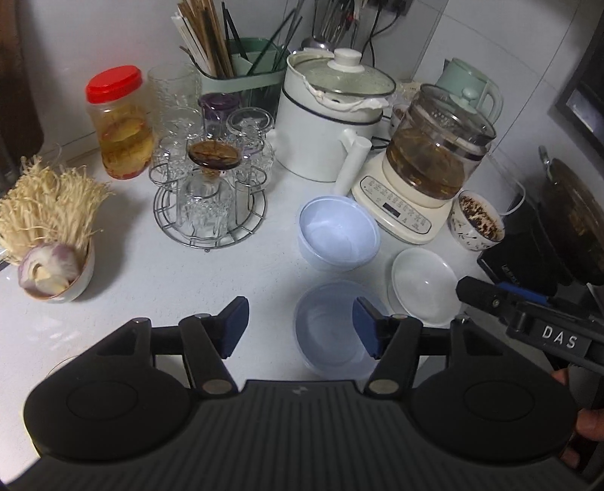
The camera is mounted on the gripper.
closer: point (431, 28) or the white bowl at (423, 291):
The white bowl at (423, 291).
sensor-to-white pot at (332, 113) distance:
14.5 inches.
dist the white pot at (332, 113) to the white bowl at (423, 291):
11.5 inches.
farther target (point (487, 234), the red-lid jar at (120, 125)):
Point (487, 234).
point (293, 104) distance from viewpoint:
15.1 inches.
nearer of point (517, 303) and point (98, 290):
Point (517, 303).
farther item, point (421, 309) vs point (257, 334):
Point (421, 309).
